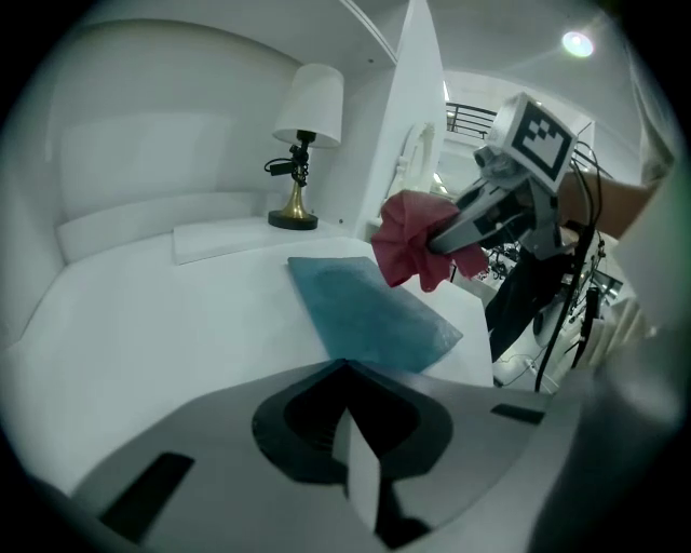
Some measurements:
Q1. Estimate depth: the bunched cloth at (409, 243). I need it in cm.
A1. Around 17.6 cm.

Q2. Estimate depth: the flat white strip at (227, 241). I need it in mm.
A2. Estimated at 243 mm.

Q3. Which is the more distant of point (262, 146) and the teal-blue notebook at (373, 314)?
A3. My answer is point (262, 146).

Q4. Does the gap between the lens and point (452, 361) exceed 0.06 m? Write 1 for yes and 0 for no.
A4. 1

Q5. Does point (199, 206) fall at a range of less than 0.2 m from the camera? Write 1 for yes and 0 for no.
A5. 0

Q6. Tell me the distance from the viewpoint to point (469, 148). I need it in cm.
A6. 232.9 cm from the camera.

